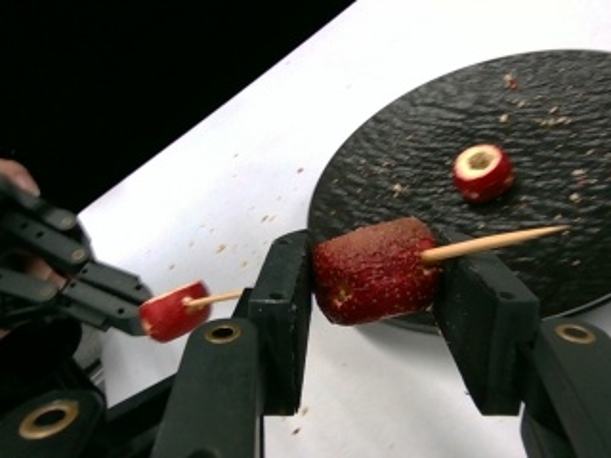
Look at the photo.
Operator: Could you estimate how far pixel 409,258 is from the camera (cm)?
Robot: Somewhere near 9 centimeters.
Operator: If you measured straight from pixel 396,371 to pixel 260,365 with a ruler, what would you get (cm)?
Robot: About 14 centimeters, straight-line.
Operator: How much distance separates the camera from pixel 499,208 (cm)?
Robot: It's roughly 21 centimeters from the lens.
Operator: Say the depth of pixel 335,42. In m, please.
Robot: Somewhere near 0.52 meters.
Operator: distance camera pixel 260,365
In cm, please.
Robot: Estimated at 6 centimeters.
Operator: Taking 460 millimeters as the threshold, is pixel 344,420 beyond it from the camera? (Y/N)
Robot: N.
